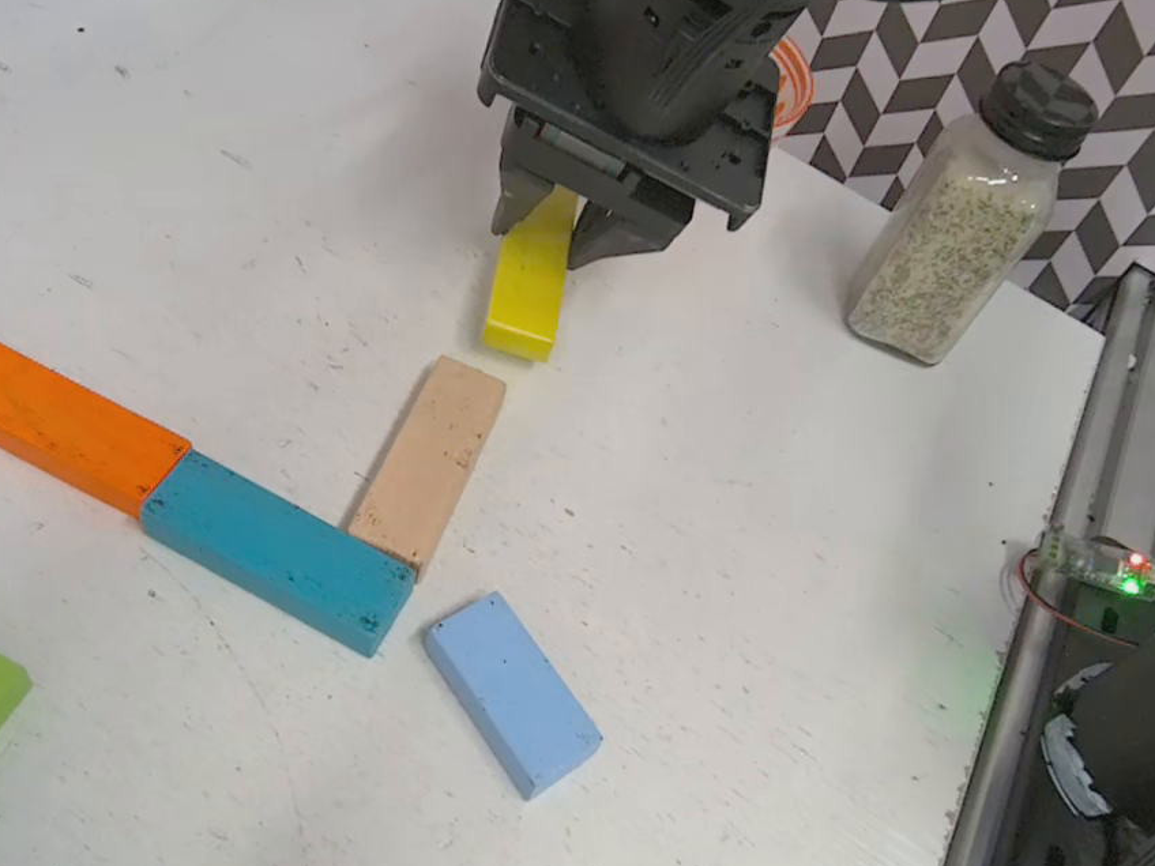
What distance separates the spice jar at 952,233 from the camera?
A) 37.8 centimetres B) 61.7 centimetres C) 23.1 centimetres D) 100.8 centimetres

A

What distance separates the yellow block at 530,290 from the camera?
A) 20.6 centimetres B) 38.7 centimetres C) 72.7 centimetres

B

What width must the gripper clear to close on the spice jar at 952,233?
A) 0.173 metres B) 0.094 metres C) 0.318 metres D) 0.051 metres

D

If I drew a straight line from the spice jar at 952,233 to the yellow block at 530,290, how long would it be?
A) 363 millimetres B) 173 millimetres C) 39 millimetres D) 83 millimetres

B

